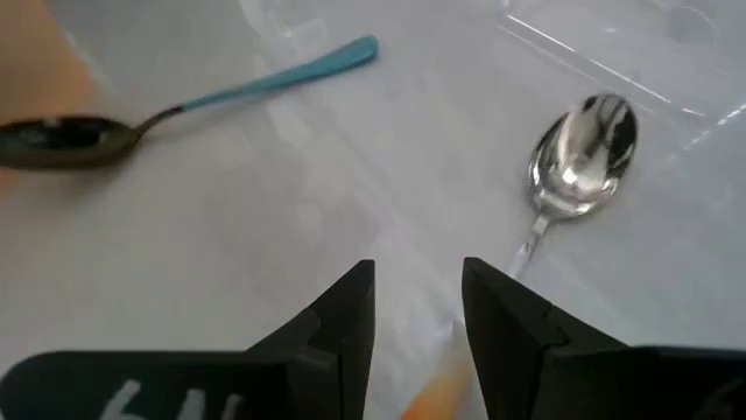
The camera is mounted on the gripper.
To reach the silver spoon seen at (578, 158), the teal-handled spoon seen at (199, 104) would have to move horizontally in the image, toward the right.
toward the teal-handled spoon seen at (199, 104), the camera-relative depth direction for the silver spoon seen at (578, 158): farther
Gripper direction (vertical, image) to get away from the silver spoon seen at (578, 158): down.
best vertical move in the frame to get away from the teal-handled spoon seen at (199, 104): down
